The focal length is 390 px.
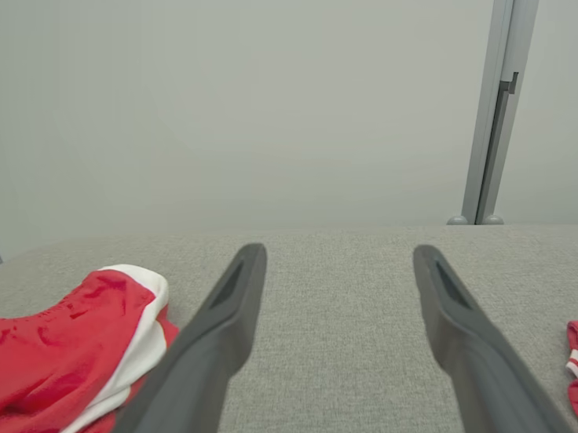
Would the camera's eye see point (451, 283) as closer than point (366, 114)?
Yes

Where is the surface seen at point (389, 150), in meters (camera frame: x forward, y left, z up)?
(0.672, -0.180, 0.119)

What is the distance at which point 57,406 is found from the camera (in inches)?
8.27

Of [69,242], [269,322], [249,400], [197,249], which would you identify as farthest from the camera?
[69,242]

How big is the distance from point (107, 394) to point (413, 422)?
170 millimetres

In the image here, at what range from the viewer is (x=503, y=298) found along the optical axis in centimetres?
28.2

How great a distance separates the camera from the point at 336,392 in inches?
8.92

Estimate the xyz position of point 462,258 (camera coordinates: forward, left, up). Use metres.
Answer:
(0.344, -0.164, -0.040)

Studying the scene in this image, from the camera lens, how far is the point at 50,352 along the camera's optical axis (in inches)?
9.82

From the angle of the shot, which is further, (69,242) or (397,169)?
(397,169)

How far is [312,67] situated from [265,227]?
312 mm

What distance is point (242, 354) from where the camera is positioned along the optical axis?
82 millimetres

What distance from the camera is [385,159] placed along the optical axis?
68.1 cm

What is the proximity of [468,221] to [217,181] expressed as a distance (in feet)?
1.595

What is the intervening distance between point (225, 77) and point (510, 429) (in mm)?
676

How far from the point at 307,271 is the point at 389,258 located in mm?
79

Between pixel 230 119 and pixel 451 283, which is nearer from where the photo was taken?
pixel 451 283

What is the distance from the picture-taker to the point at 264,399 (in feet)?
0.752

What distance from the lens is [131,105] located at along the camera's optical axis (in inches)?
27.78

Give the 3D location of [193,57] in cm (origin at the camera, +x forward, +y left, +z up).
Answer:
(65.6, 15.0, 25.5)

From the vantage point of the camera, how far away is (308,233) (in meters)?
0.418

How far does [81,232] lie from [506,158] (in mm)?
838

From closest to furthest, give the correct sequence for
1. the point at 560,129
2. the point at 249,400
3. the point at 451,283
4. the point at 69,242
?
the point at 451,283 < the point at 249,400 < the point at 69,242 < the point at 560,129
